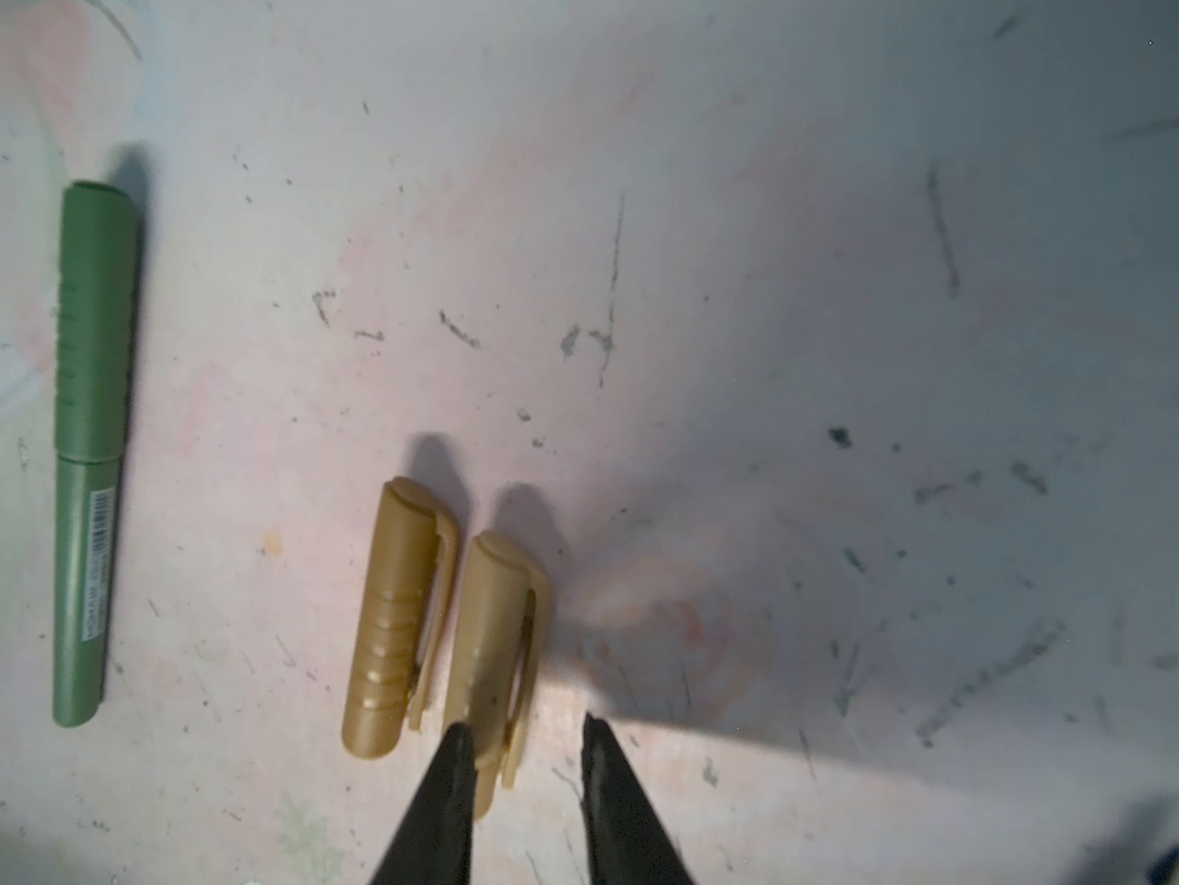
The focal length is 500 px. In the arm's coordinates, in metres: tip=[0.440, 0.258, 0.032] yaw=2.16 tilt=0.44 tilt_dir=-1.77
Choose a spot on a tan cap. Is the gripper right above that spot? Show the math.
Tan cap: at (491, 627)
Going straight down, the gripper lands at: (534, 708)
Error right in the image ≈ -0.006 m
Error up in the image ≈ 0.020 m
Image right, in the arm's axes = (cos(yaw), sin(yaw)) = (cos(2.16), sin(2.16)) = (-0.556, 0.831)
Image up, in the arm's axes = (-sin(yaw), cos(yaw)) = (-0.831, -0.556)
Move = error right × image right + error up × image up = -0.006 × (-0.556, 0.831) + 0.020 × (-0.831, -0.556) = (-0.013, -0.016) m
Goal = tip + move = (0.440, 0.258) + (-0.013, -0.016) = (0.427, 0.242) m
Distance to move = √((-0.013)² + (-0.016)²) = 0.021 m
Lined up (within 0.02 m)? 0.021 ≥ 0.02, so no
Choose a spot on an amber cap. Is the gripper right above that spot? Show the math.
Amber cap: at (396, 613)
Going straight down, the gripper lands at: (534, 708)
Error right in the image ≈ -0.026 m
Error up in the image ≈ 0.020 m
Image right, in the arm's axes = (cos(yaw), sin(yaw)) = (cos(2.16), sin(2.16)) = (-0.556, 0.831)
Image up, in the arm's axes = (-sin(yaw), cos(yaw)) = (-0.831, -0.556)
Move = error right × image right + error up × image up = -0.026 × (-0.556, 0.831) + 0.020 × (-0.831, -0.556) = (-0.002, -0.033) m
Goal = tip + move = (0.440, 0.258) + (-0.002, -0.033) = (0.438, 0.225) m
Distance to move = √((-0.002)² + (-0.033)²) = 0.033 m
Lined up (within 0.02 m)? 0.033 ≥ 0.02, so no
